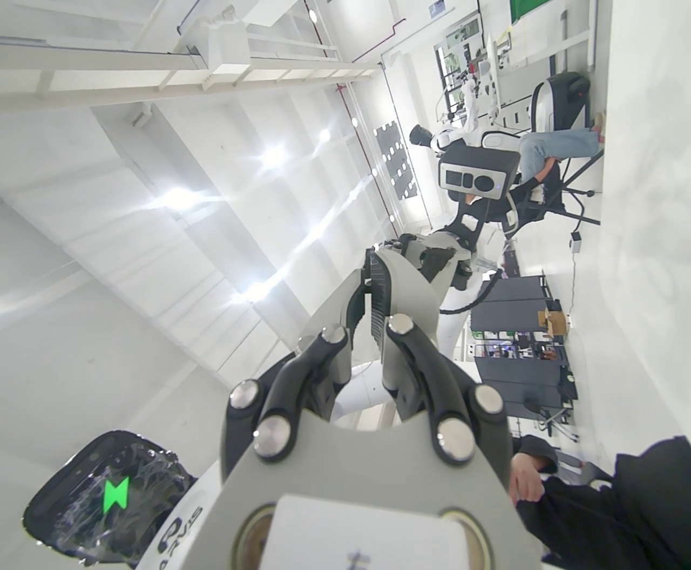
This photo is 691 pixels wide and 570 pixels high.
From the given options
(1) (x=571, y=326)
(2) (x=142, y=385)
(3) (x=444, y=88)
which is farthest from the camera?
(3) (x=444, y=88)

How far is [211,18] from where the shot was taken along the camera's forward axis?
4113 mm

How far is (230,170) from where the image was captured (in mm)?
4750

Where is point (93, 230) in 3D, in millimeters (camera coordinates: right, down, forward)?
(-3971, -529, 3495)

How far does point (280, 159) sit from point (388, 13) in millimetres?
4007

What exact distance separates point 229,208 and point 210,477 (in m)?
5.202

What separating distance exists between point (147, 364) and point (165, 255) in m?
1.780

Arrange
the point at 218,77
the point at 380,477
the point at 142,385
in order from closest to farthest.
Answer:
the point at 380,477 < the point at 142,385 < the point at 218,77

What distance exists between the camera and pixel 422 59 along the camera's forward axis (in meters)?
5.582

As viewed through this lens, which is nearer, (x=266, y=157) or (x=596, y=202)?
(x=596, y=202)

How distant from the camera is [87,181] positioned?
136.52 inches

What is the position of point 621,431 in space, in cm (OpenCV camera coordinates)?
(226.3, 146.1, 212.8)

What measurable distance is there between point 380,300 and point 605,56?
252.3cm

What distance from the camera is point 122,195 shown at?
375.4 cm

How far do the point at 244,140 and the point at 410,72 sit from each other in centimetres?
428.4

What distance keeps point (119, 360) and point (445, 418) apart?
530.5cm

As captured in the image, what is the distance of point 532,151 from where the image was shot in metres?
1.700

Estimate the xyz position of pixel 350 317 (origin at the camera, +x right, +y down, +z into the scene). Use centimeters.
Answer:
(-0.6, 2.1, 9.8)

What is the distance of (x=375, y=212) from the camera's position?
24.382ft

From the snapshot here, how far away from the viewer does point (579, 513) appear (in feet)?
1.996

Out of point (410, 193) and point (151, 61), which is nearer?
point (151, 61)

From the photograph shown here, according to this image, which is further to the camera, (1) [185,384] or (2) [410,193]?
(2) [410,193]

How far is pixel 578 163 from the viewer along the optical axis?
6.813 feet
